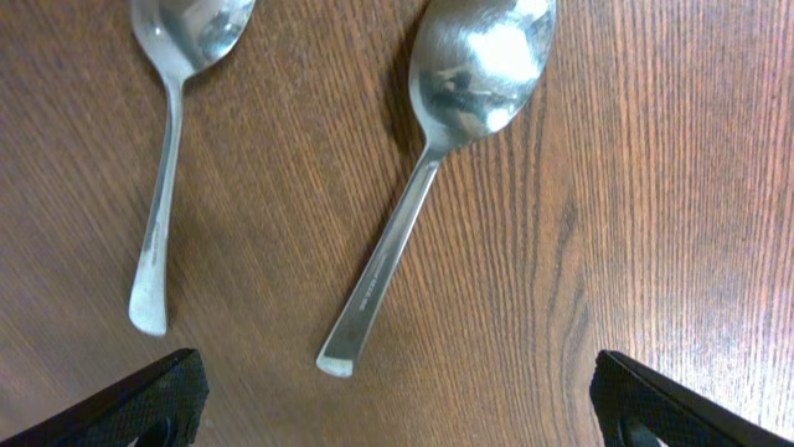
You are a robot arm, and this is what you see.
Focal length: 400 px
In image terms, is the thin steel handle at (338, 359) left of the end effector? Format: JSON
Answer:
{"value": true}
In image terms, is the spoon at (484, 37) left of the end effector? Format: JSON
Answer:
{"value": false}
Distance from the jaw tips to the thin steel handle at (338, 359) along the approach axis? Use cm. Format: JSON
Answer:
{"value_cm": 8}
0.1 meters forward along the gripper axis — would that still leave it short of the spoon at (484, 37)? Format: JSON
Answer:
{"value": false}
